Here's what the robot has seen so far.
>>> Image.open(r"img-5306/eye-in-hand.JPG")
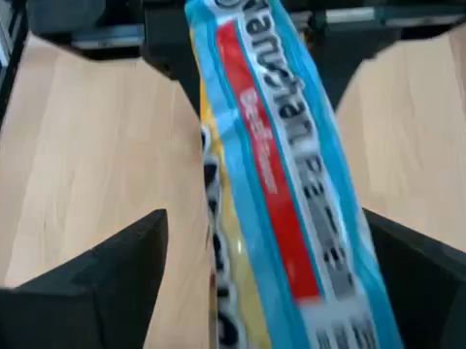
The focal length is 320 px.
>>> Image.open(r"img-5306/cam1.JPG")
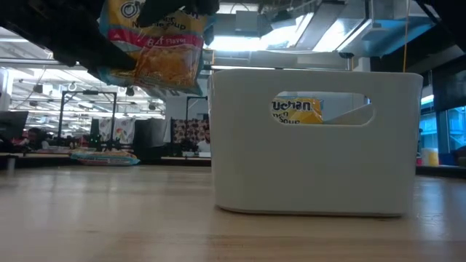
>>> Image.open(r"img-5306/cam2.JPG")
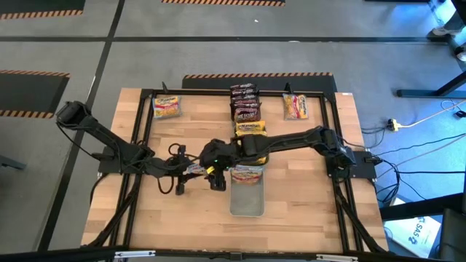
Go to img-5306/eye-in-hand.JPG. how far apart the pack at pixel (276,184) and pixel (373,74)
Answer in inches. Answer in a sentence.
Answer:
The distance from the pack at pixel (276,184) to pixel (373,74) is 11.9 in.
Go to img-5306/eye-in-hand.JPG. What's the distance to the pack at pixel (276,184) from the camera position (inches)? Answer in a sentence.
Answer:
In camera coordinates, the pack at pixel (276,184) has a depth of 2.5 in.
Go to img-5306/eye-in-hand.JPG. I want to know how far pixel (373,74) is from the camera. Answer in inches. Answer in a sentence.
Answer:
Seen from the camera, pixel (373,74) lies at a depth of 12.5 in.
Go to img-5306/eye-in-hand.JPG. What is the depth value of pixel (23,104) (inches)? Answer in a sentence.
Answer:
Relative to the camera, pixel (23,104) sits at a depth of 13.0 in.
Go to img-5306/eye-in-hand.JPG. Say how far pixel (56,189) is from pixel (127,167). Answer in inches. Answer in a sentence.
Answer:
Taking depth into account, pixel (56,189) and pixel (127,167) are 2.8 in apart.
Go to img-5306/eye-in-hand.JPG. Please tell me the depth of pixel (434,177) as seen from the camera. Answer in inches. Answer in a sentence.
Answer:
Along the camera's viewing axis, pixel (434,177) is 11.2 in out.
